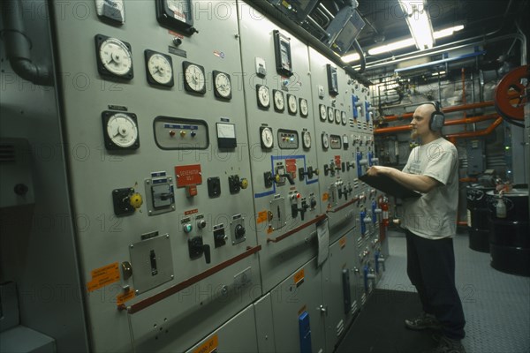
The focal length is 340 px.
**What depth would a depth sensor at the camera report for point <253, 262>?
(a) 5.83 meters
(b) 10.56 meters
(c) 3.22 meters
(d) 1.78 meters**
d

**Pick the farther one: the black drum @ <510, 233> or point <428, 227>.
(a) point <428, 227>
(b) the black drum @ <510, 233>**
b

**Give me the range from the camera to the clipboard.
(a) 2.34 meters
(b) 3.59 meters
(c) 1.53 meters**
a

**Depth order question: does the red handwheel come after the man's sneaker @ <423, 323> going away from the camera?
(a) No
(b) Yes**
b

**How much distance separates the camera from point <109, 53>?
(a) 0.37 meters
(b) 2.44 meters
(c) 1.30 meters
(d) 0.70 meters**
c

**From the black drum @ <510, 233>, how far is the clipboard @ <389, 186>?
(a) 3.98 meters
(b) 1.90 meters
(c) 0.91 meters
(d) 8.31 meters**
b

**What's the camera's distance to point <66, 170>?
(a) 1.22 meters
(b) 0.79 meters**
a

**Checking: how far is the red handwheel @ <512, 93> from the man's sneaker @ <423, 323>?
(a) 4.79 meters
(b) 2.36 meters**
b

